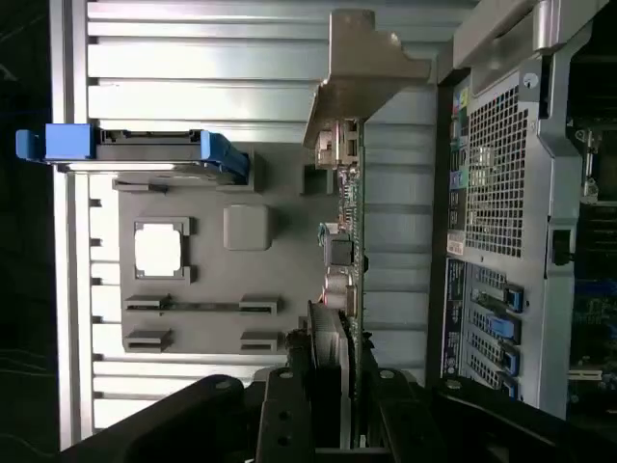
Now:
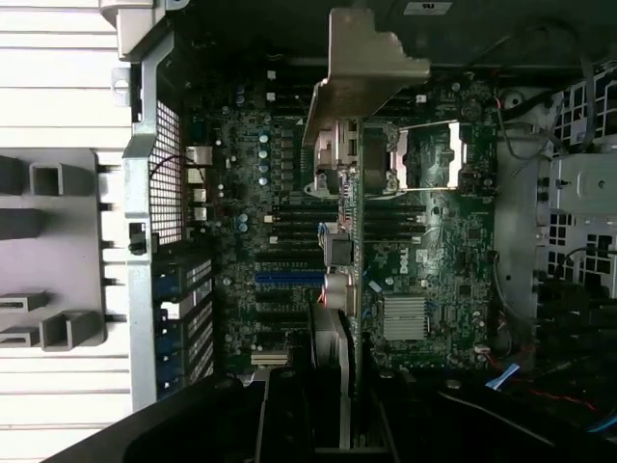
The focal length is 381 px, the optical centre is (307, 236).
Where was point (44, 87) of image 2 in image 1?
[289, 79]
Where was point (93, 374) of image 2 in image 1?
hidden
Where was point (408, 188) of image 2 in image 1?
out of view
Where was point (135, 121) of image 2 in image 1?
[542, 118]
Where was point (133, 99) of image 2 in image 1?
[543, 94]
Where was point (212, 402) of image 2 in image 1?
on the gripper
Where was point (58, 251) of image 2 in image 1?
[296, 253]
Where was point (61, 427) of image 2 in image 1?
hidden
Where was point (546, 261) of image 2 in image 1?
out of view
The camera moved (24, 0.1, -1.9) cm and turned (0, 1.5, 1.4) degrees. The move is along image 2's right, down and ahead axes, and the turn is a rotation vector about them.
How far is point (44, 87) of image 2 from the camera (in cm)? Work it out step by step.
Match in image 1: (289, 79)
Lens distortion: small
Without the rotation = (289, 79) rotated by (0, -1.5, -1.4) degrees = (275, 79)
Parallax in x = 275 − 44 = 231 px
Pixels from centre = 275 − 307 = -32 px
Depth = (focal length × move right − pixels from centre × move ahead) / parallax = (381 × 24 − (-32) × (-1.9)) / 231 = (9144 − 60.8) / 231 = 9083.2 / 231 = 39.3 cm
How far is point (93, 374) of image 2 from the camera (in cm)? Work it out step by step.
Match in image 1: hidden, so can't triangulate
Estimated depth ≈ 40.8 cm
